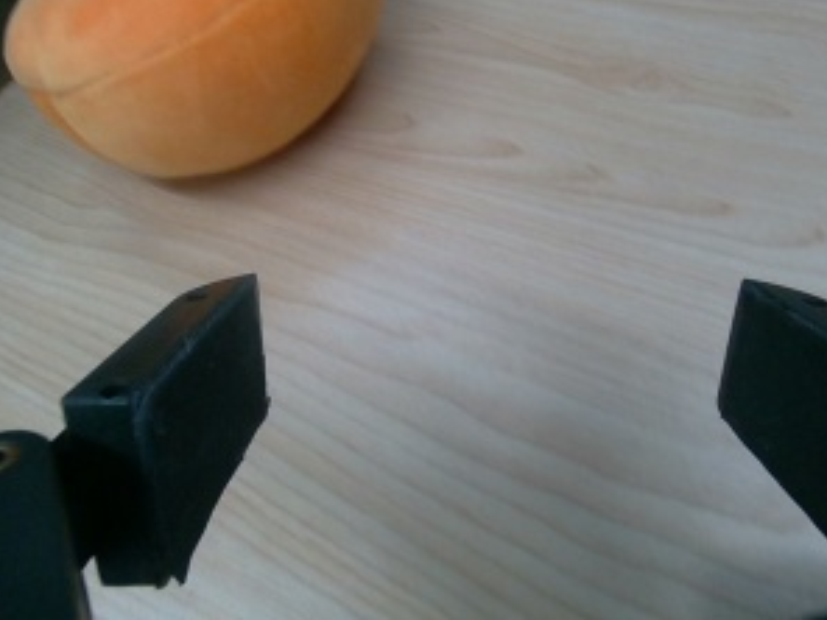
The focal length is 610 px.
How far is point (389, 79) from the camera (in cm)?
28.6
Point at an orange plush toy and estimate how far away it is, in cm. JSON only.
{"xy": [188, 51], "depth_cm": 19.2}
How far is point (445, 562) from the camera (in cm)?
17.5
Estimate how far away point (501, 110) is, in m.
0.267
